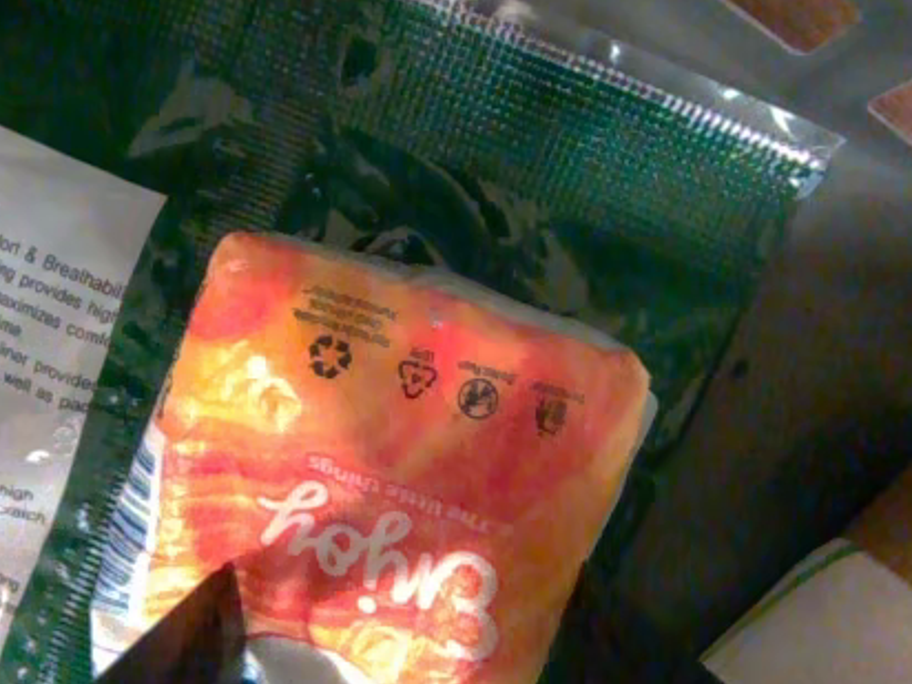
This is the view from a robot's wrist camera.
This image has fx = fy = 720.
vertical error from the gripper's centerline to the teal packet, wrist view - 0.059 metres up.
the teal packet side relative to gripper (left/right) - Left.
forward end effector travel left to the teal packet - 0.038 metres.
